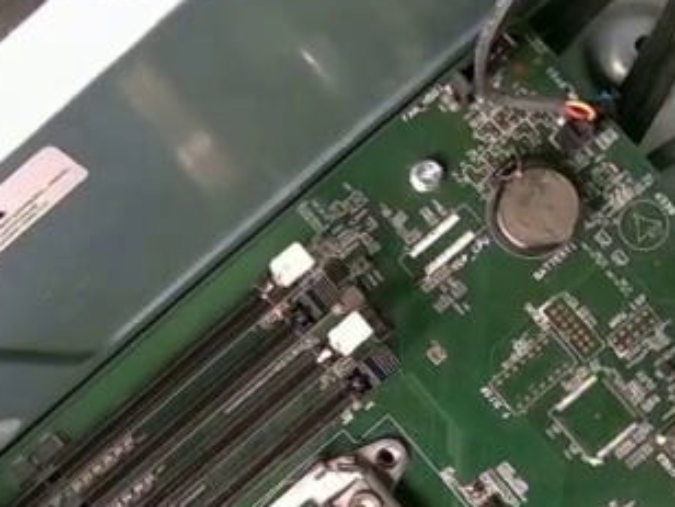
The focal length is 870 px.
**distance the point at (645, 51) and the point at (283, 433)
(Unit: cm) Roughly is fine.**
Best guess: 13 centimetres.

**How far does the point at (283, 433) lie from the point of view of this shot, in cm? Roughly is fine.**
21 centimetres, roughly.

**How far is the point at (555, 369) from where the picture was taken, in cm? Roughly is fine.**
It's 21 centimetres away.

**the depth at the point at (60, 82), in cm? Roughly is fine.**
That's 7 centimetres.

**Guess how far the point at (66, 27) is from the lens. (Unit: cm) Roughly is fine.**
7 centimetres, roughly.

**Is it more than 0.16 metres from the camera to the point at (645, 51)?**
yes

